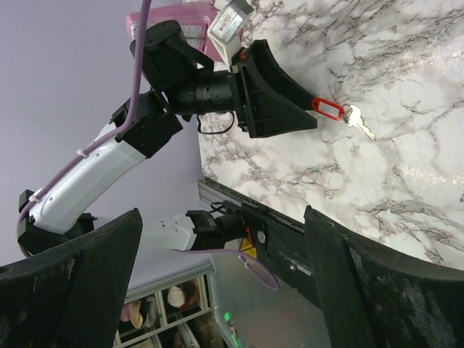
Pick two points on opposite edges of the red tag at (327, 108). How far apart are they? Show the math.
True size ≈ 4.6 cm
Edge pixels: (312, 102), (342, 115)
Size in the image = sqrt((342 - 312)^2 + (115 - 102)^2) = 33 px
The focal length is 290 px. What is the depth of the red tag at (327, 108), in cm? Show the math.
Depth = focal length * true size / size in the image = 290 * 4.6 / 33 = 40.4 cm
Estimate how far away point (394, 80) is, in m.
0.30
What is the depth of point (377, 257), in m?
0.08
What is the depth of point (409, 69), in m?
0.29
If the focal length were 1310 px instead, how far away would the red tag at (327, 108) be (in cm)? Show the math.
Depth = focal length * true size / size in the image = 1310 * 4.6 / 33 = 182.6 cm
